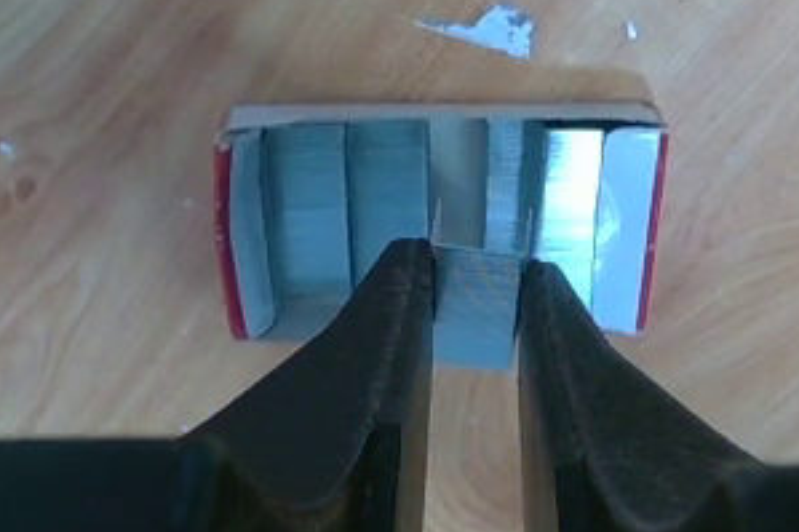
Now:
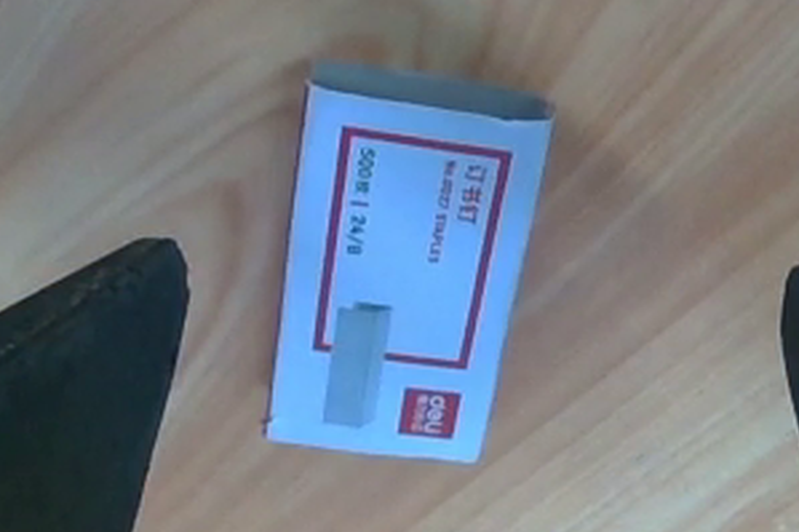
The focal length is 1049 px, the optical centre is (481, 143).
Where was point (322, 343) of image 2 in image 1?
out of view
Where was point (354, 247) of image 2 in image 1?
out of view
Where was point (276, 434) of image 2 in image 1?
out of view
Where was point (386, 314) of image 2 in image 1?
out of view
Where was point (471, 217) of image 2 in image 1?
out of view
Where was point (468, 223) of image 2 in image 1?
out of view
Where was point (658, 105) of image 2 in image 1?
out of view
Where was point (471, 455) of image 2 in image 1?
out of view
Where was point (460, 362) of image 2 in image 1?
out of view
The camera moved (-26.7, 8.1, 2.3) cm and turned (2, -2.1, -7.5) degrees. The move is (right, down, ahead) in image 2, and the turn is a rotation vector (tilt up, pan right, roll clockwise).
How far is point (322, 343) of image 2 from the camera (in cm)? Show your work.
Match in image 1: out of view, so can't triangulate
Depth by eye ≈ 17.9 cm
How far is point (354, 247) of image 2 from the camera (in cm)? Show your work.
Match in image 1: out of view, so can't triangulate
Depth by eye ≈ 17.2 cm
